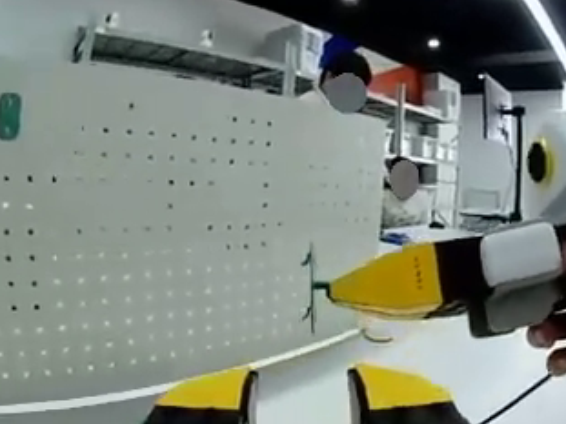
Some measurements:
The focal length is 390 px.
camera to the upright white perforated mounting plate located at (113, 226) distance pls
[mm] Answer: 375 millimetres.
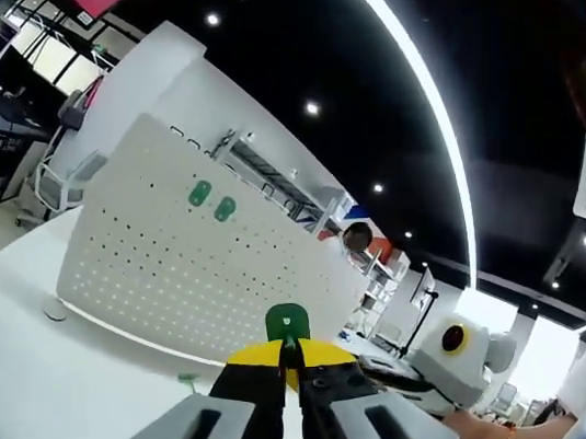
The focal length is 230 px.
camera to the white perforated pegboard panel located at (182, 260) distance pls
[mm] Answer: 364 millimetres.
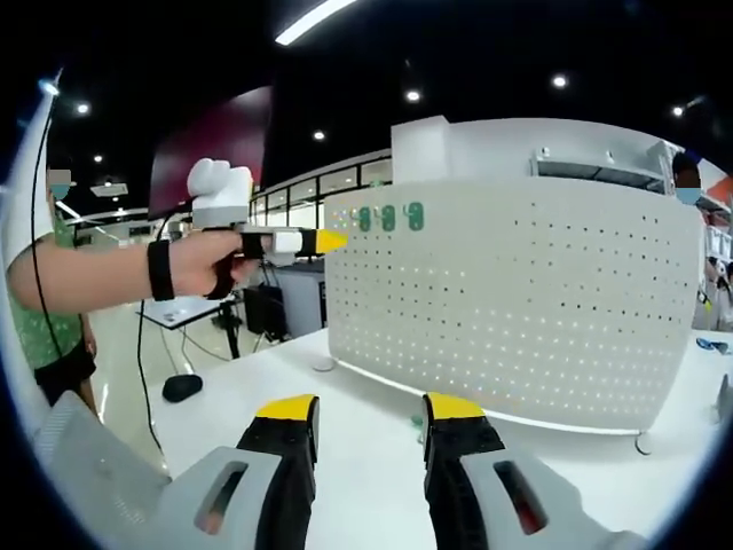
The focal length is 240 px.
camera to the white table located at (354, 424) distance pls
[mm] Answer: 334 millimetres.
